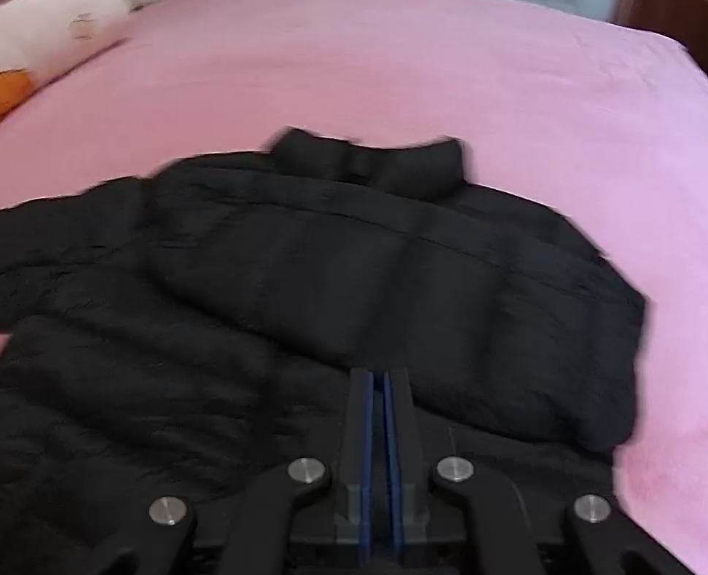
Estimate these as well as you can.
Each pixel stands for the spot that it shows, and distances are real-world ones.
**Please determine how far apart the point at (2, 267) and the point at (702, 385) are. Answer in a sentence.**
The straight-line distance between the point at (2, 267) and the point at (702, 385) is 0.668m.

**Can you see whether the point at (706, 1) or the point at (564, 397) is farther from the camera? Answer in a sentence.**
Of the point at (706, 1) and the point at (564, 397), the one sitting further away is the point at (706, 1).

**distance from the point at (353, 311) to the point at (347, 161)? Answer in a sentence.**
Going straight from the point at (353, 311) to the point at (347, 161) covers 0.172m.

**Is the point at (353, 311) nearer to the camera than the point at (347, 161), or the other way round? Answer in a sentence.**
The nearer to the camera, of the point at (347, 161) and the point at (353, 311), is the point at (353, 311).

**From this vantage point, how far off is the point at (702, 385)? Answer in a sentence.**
The z-distance from the camera to the point at (702, 385) is 0.294m.

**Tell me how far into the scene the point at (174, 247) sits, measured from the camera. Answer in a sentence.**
The distance between the lens and the point at (174, 247) is 0.353m.

